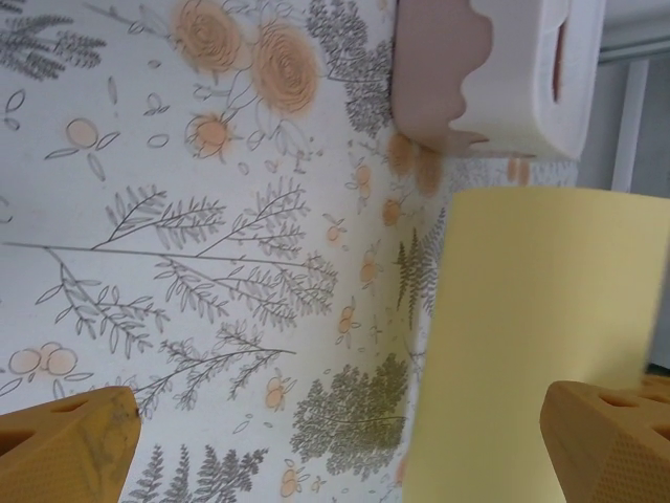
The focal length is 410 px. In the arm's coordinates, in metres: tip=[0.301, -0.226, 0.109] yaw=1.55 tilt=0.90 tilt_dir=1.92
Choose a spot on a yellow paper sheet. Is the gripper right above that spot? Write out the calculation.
Yellow paper sheet: at (552, 271)
Where the gripper would land: (144, 320)
Offset right in the picture ≈ 0.134 m
Offset up in the picture ≈ 0.009 m
Picture right, in the arm's axes = (cos(yaw), sin(yaw)) = (cos(1.55), sin(1.55)) = (0.021, 1.000)
Picture up, in the arm's axes = (-sin(yaw), cos(yaw)) = (-1.000, 0.021)
Move = offset right * picture right + offset up * picture up = 0.134 * (0.021, 1.000) + 0.009 * (-1.000, 0.021) = (-0.006, 0.134) m
Goal = tip + move = (0.301, -0.226) + (-0.006, 0.134) = (0.295, -0.092) m
Length of the move = sqrt((-0.006)^2 + 0.134^2) = 0.134 m
Lined up (within 0.02 m)? 0.134 >= 0.02, so no
